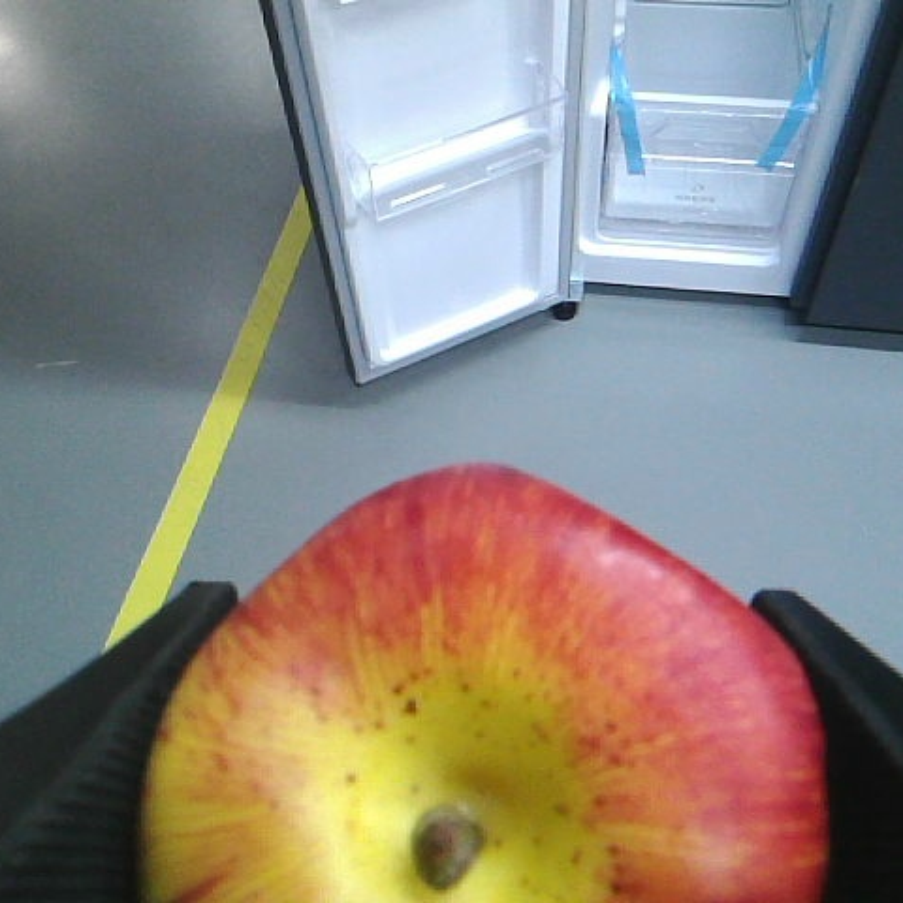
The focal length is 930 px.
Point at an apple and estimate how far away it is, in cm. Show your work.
Location: (484, 697)
Edge pixels: (179, 683), (806, 683)
Size in pixels = 806 − 179 = 627 px
True size ≈ 6.2 cm
Depth = focal length × true size ÷ size in pixels = 930 × 6.2 ÷ 627 = 9.2 cm
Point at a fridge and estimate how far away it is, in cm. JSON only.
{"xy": [505, 155], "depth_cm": 121.6}
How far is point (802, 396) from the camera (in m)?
1.47
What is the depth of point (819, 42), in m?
1.34
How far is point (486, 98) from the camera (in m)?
1.17
